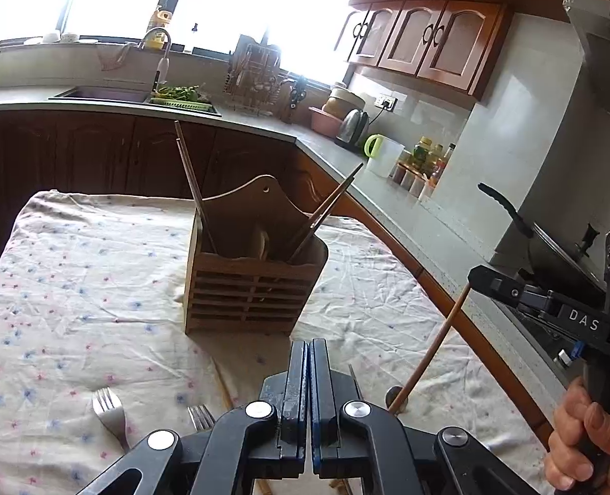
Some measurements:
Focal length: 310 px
[request] Estimate how far from the lens the spot at pixel (210, 43) is.
[reply] 155.7 cm
[request] How far is the spot at pixel (170, 283) from where the picture was taken?
[reply] 40.5 cm
[request] what is distance of the spot at pixel (550, 411) to the camera
[reply] 37.1 cm
[request] From this vantage point, how far off is the spot at pixel (260, 73)?
[reply] 147.9 cm
